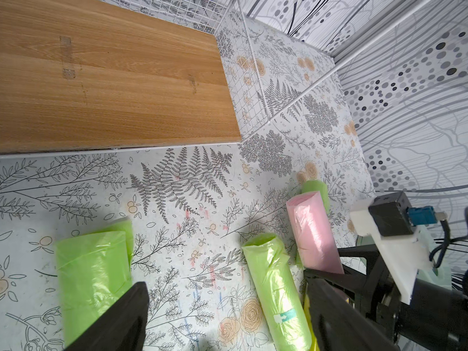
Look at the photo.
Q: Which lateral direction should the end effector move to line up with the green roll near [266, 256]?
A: right
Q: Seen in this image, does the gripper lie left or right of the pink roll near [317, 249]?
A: left
